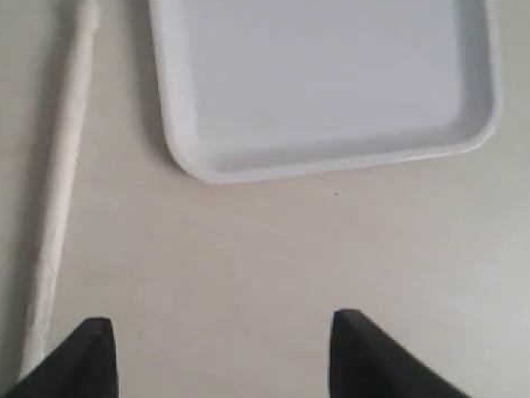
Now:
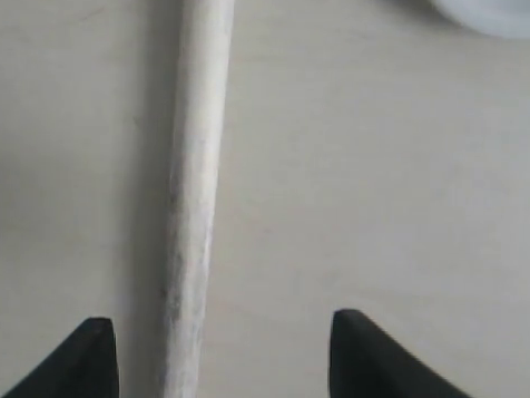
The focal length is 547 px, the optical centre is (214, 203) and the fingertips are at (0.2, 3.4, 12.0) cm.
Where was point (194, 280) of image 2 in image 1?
[44, 302]
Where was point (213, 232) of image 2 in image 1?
[57, 276]
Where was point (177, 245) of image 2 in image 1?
[36, 281]
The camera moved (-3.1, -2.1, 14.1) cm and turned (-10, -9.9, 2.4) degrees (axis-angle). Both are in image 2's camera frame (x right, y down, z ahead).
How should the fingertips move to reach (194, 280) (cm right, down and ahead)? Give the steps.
Match in image 1: (44, 302)
Lens distortion: small
Without the rotation = (44, 302) rotated by (10, 9.9, -2.4) degrees = (147, 208)
Disparity in y = 208 - 280 = -72 px
Pixels from centre = 208 - 203 = 5 px
Depth = (focal length · move down - pixels from centre · move ahead) / disparity = (547 · (-2.1) - 5 · 14.1) / (-72) = (-1148.7 - 70.5) / (-72) = -1219.2 / (-72) = 16.9 cm
Right of the camera = (x - centre x) · depth / focal length = (194 - 214) · 16.9 / 547 = -0.6 cm
Down from the camera = (y - centre y) · depth / focal length = (280 - 203) · 16.9 / 547 = 2.4 cm
Offset = (right, down, depth) - fingertips = (-0.6, 2.4, 16.9) - (0.2, 3.4, 12.0) = (-0.8, -1.0, 4.9) cm
Would closing now pinch that exact spot? no
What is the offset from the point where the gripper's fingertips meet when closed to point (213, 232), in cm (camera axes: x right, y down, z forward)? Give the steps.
Match in image 1: (57, 276)
Lens distortion: small
Without the rotation = (57, 276) rotated by (10, 9.9, -2.4) degrees = (158, 183)
Disparity in x = 158 - 213 = -55 px
Pixels from centre = 158 - 214 = -56 px
Depth = (focal length · move right - pixels from centre · move ahead) / disparity = (547 · (-3.1) - (-56) · 14.1) / (-55) = (-1695.7 - (-789.6)) / (-55) = -906.1 / (-55) = 16.5 cm
Right of the camera = (x - centre x) · depth / focal length = (213 - 214) · 16.5 / 547 = 0.0 cm
Down from the camera = (y - centre y) · depth / focal length = (232 - 203) · 16.5 / 547 = 0.9 cm
Offset = (right, down, depth) - fingertips = (0.0, 0.9, 16.5) - (0.2, 3.4, 12.0) = (-0.2, -2.5, 4.5) cm
Would closing now pinch that exact spot? no
